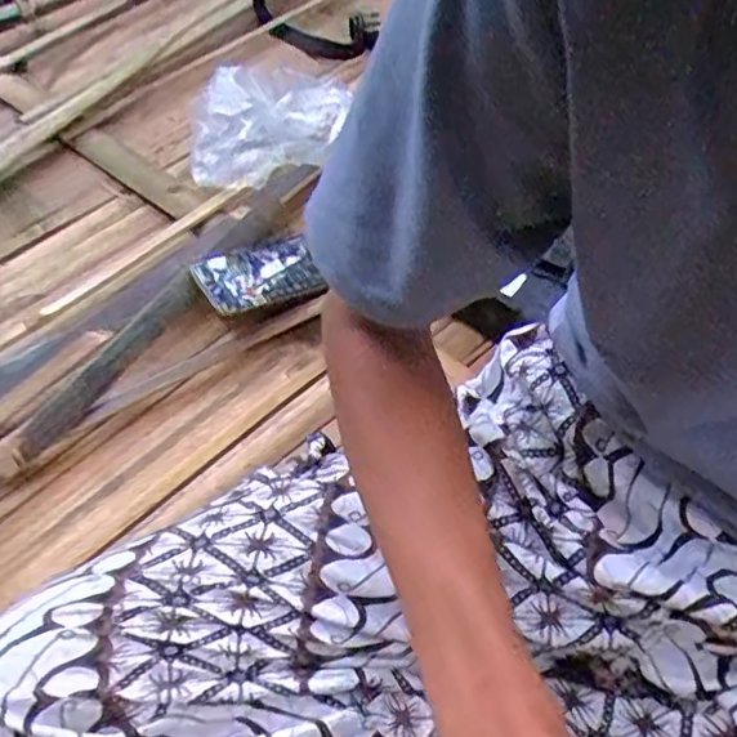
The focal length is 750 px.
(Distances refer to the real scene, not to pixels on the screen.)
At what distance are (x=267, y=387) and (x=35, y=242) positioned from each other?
325 mm

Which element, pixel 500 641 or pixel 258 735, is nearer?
pixel 500 641

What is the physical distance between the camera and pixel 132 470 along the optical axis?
627 mm

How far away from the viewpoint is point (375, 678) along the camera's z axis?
434mm

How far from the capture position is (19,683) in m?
0.40

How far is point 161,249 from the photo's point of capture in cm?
74.5

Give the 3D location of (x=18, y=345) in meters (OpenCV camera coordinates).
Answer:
(-0.327, -0.021, 0.696)

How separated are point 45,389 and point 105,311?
9.8 cm

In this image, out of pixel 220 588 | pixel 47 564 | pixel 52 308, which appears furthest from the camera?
pixel 52 308

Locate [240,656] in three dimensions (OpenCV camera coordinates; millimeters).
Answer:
(-72, 162, 418)

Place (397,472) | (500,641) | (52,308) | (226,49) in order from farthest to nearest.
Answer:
(226,49) > (52,308) > (397,472) > (500,641)

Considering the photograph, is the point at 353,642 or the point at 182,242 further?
the point at 182,242

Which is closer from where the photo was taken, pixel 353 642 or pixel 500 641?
pixel 500 641

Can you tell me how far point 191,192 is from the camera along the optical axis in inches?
31.33

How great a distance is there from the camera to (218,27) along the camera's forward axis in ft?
2.98

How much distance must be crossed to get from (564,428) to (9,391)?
0.48 metres

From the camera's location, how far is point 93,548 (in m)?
0.58

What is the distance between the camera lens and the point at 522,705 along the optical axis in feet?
1.01

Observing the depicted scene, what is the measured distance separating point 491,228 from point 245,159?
0.54 metres

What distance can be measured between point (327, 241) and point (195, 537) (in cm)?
21.1

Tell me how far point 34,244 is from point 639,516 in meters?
0.66

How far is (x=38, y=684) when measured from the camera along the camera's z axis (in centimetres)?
39.8

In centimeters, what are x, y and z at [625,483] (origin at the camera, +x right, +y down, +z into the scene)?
(14.9, 6.7, 43.2)
